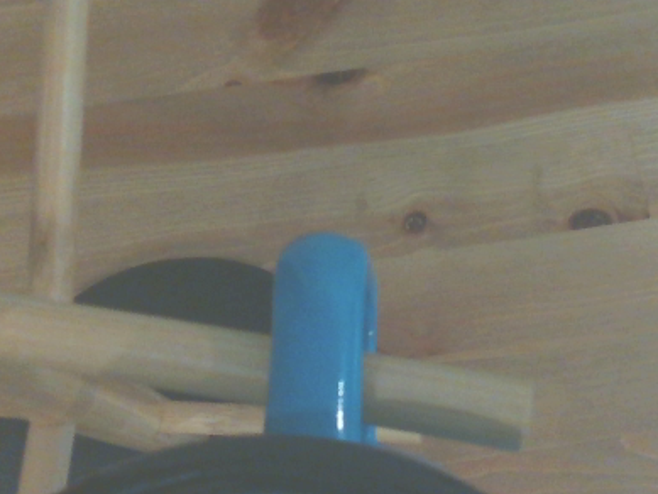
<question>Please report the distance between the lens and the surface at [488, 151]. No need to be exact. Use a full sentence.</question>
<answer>In this image, the depth of the surface at [488, 151] is roughly 47 cm.</answer>
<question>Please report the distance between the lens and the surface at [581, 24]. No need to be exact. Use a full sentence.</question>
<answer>In this image, the depth of the surface at [581, 24] is roughly 48 cm.</answer>
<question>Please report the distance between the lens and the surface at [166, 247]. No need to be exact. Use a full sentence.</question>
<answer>In this image, the depth of the surface at [166, 247] is roughly 46 cm.</answer>
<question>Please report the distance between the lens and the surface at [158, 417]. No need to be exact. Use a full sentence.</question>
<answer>In this image, the depth of the surface at [158, 417] is roughly 30 cm.</answer>
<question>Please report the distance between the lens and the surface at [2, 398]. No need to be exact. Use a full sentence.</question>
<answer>In this image, the depth of the surface at [2, 398] is roughly 19 cm.</answer>
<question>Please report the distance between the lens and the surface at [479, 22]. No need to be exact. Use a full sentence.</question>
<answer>In this image, the depth of the surface at [479, 22] is roughly 48 cm.</answer>
